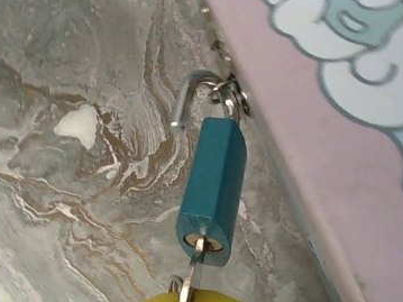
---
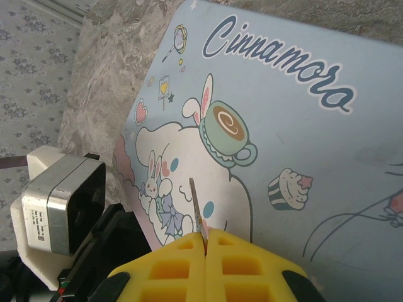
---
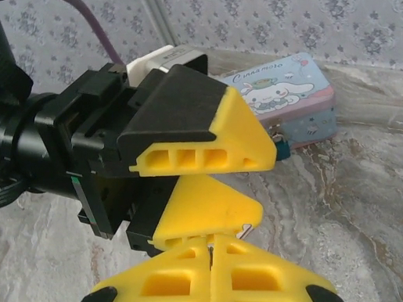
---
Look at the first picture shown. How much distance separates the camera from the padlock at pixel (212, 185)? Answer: 3.6 inches.
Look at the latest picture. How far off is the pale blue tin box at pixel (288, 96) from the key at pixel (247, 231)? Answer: 11.1 inches.
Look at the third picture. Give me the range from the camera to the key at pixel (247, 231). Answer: 6.8 inches.
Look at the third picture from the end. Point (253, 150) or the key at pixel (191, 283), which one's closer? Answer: The key at pixel (191, 283).
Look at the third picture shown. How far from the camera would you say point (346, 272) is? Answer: 12.2 inches.
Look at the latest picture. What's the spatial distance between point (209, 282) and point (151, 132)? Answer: 2.6 inches.
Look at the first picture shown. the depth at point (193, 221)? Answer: 3.5 inches.
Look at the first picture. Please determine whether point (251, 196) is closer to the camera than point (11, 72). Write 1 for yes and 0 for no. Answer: 1
